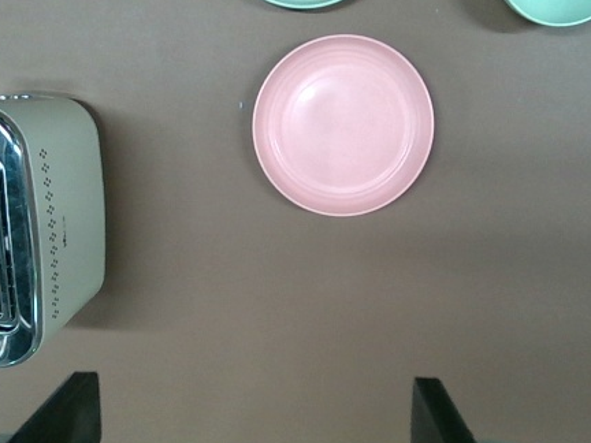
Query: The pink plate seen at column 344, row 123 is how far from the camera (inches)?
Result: Roughly 23.8 inches
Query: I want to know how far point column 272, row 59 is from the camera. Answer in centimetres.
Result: Roughly 59.1 centimetres
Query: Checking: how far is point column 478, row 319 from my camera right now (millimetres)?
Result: Roughly 655 millimetres
